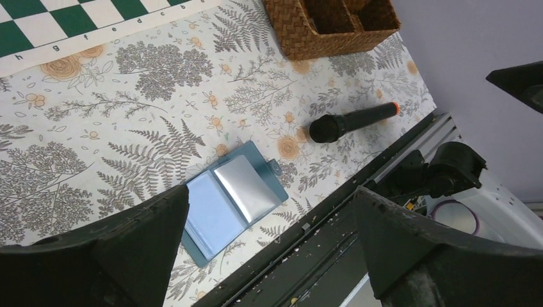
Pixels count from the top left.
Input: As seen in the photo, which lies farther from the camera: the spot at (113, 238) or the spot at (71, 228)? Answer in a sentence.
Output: Looking at the spot at (113, 238) and the spot at (71, 228), the one further back is the spot at (71, 228).
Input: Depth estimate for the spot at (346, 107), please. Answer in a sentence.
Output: The distance from the camera to the spot at (346, 107) is 55 centimeters.
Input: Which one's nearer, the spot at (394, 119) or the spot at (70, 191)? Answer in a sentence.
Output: In the depth comparison of the spot at (394, 119) and the spot at (70, 191), the closer one is the spot at (70, 191).
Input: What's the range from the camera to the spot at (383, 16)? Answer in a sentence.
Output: The distance between the camera and the spot at (383, 16) comes out to 58 centimeters.
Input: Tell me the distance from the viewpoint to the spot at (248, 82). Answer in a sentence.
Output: The spot at (248, 82) appears at a camera distance of 45 centimeters.
